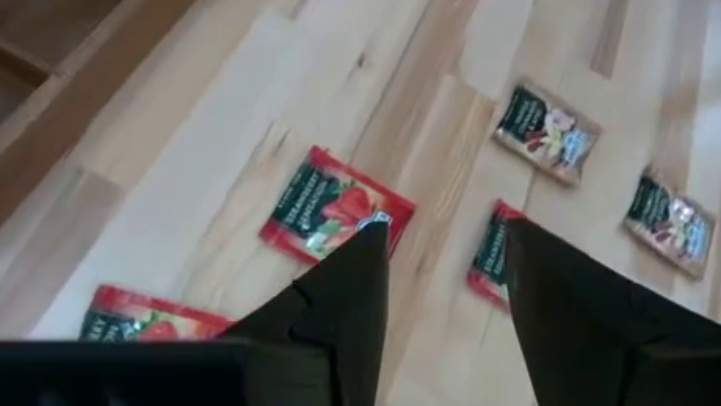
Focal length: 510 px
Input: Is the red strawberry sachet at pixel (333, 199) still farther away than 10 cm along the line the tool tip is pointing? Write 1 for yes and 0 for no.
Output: 1
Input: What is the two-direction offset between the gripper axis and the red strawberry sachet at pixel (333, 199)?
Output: left 5.3 cm / down 7.3 cm
